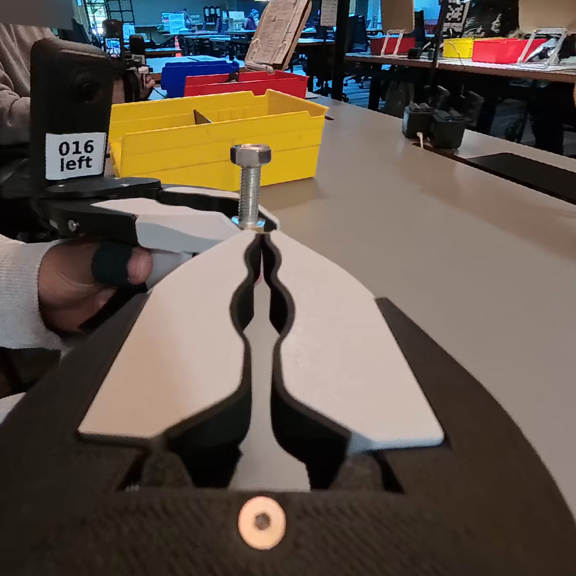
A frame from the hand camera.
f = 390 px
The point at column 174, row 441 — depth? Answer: Around 0.07 metres
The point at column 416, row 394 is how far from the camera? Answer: Around 0.08 metres
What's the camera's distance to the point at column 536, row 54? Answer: Around 1.96 metres
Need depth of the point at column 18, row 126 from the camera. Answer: Around 0.80 metres
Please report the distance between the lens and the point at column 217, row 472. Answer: Around 0.21 metres
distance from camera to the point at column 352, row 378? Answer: Around 0.08 metres
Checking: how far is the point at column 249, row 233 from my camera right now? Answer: Around 0.12 metres
